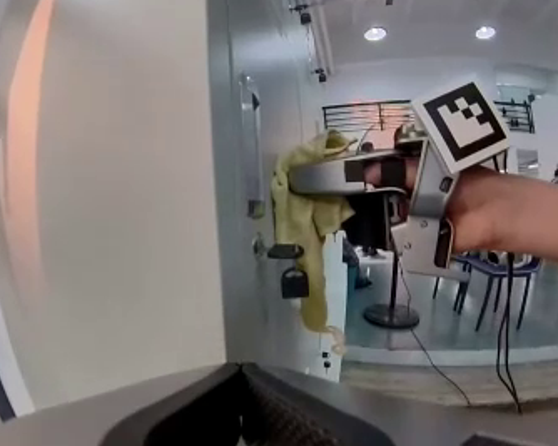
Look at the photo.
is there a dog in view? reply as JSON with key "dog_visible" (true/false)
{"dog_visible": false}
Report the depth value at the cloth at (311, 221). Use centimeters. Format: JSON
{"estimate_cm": 25.0}
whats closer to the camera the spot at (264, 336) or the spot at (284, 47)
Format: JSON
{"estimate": "spot at (264, 336)"}
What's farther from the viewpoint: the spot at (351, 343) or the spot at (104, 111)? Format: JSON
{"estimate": "spot at (351, 343)"}
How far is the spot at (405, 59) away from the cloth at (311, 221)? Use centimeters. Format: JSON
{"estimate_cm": 584.4}
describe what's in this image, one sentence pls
A hand-held gripper device with a black-and-white marker on it, worn or held by a person's arm, is holding a yellowish cloth against a light grey door or panel with a handle and keys.
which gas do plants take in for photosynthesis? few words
Carbon dioxide
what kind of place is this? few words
Indoor room with chairs
